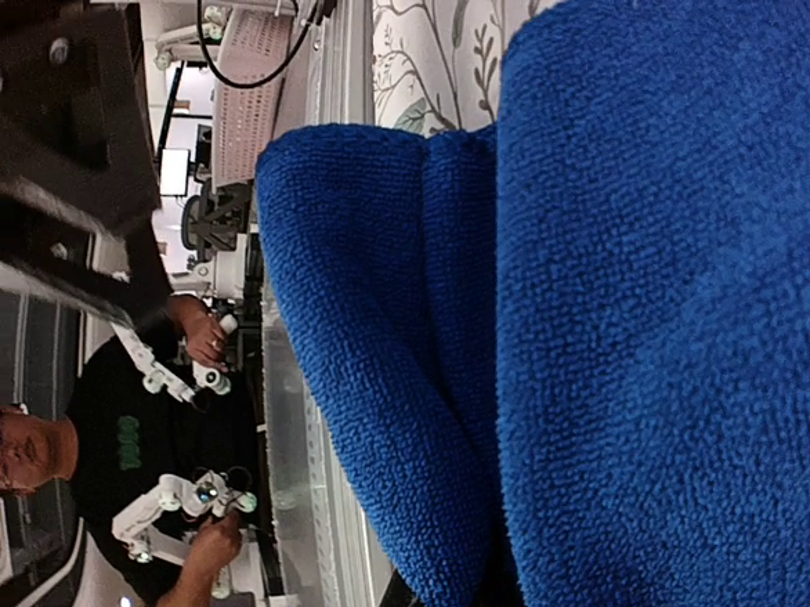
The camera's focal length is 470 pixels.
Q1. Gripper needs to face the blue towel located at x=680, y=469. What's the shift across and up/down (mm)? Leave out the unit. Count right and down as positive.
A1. [28, -49]

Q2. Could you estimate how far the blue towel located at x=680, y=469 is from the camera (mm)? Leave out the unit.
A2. 52

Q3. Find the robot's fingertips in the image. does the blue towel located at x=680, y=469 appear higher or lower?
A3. higher

